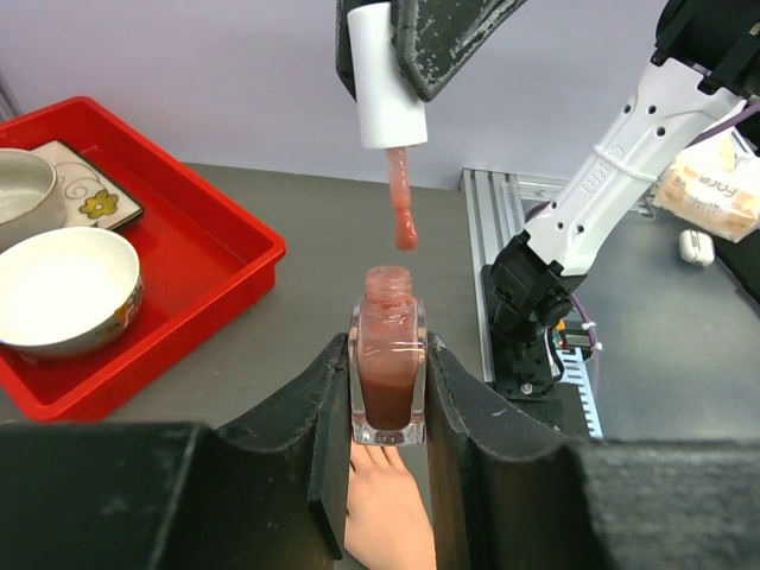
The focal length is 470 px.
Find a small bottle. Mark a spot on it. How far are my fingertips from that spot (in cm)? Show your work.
Where the fingertips would meet: pixel (389, 345), depth ≈ 14.9 cm
Small bottle: pixel (388, 335), depth ≈ 11.6 cm
Ahead = object depth − fingertip depth = 11.6 − 14.9 = -3.3 cm
Right of the fingertips ≈ 0.0 cm
Down from the fingertips ≈ -0.7 cm
Distance = √(ahead² + right² + down²) = √((-3.3)² + 0.0² + (-0.7)²) = 3.4 cm
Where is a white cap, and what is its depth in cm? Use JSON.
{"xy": [392, 113], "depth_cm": 10.3}
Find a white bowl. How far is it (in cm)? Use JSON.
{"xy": [69, 279], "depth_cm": 52.0}
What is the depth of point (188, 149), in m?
0.76
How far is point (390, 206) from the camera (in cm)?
71.4
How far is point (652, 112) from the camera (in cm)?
37.4
